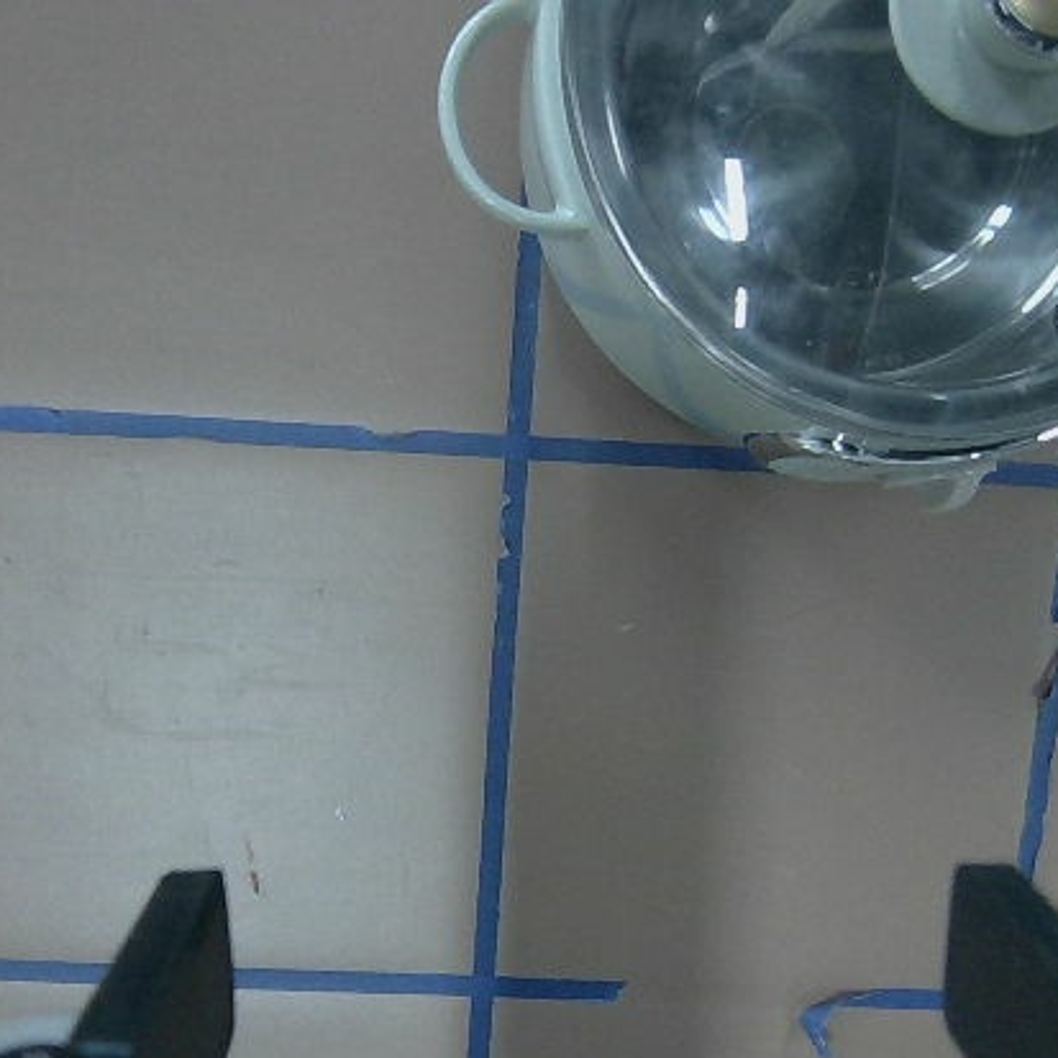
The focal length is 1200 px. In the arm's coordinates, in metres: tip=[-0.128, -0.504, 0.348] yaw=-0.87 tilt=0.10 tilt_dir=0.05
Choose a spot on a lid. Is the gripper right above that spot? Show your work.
Lid: at (915, 275)
Going straight down, the gripper lands at: (497, 598)
Gap right in the picture ≈ 0.156 m
Gap up in the picture ≈ 0.122 m
Picture right, in the arm's axes = (cos(yaw), sin(yaw)) = (cos(-0.87), sin(-0.87)) = (0.645, -0.764)
Picture up, in the arm's axes = (-sin(yaw), cos(yaw)) = (0.764, 0.645)
Move = gap right × picture right + gap up × picture up = 0.156 × (0.645, -0.764) + 0.122 × (0.764, 0.645) = (0.194, -0.040) m
New position = tip + move = (-0.128, -0.504) + (0.194, -0.040) = (0.066, -0.544) m
Distance to move = √(0.194² + (-0.040)²) = 0.198 m
Lined up (within 0.02 m)? 0.198 ≥ 0.02, so no
